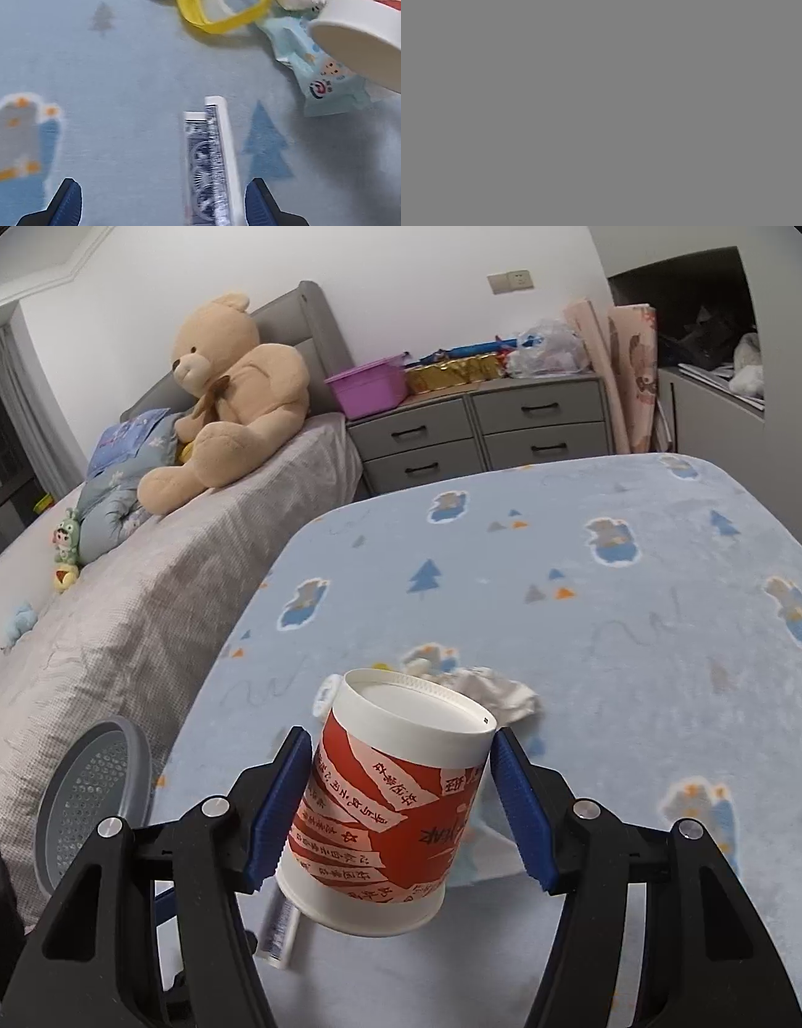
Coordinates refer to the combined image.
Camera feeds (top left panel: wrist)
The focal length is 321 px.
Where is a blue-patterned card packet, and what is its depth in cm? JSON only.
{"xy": [212, 182], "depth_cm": 16.9}
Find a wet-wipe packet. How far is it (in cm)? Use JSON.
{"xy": [323, 75], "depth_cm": 18.5}
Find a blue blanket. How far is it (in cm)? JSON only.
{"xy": [83, 49], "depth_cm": 21.0}
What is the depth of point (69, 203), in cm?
10.3
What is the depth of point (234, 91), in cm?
20.4
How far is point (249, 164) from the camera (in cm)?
17.7
